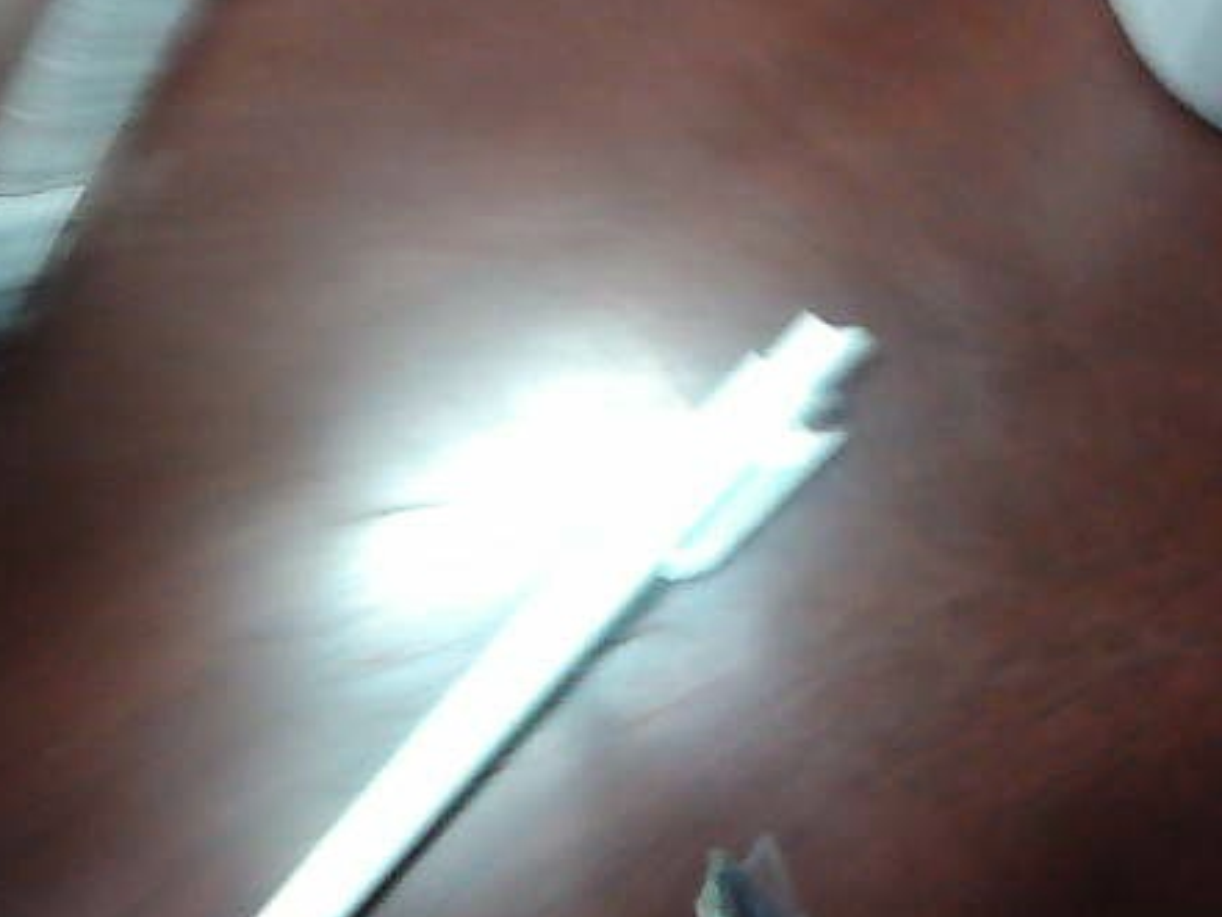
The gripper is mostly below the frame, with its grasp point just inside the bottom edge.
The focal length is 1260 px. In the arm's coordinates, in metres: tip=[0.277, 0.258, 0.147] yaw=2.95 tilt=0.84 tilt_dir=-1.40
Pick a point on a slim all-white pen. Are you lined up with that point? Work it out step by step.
Slim all-white pen: at (511, 685)
Spot straight below the gripper: (635, 784)
Error right in the image ≈ -0.018 m
Error up in the image ≈ 0.014 m
Image right, in the arm's axes = (cos(yaw), sin(yaw)) = (cos(2.95), sin(2.95)) = (-0.982, 0.190)
Image up, in the arm's axes = (-sin(yaw), cos(yaw)) = (-0.190, -0.982)
Move = error right × image right + error up × image up = -0.018 × (-0.982, 0.190) + 0.014 × (-0.190, -0.982) = (0.015, -0.017) m
Target = tip + move = (0.277, 0.258) + (0.015, -0.017) = (0.292, 0.241) m
Distance to move = √(0.015² + (-0.017)²) = 0.023 m
Lined up (within 0.02 m)? 0.023 ≥ 0.02, so no
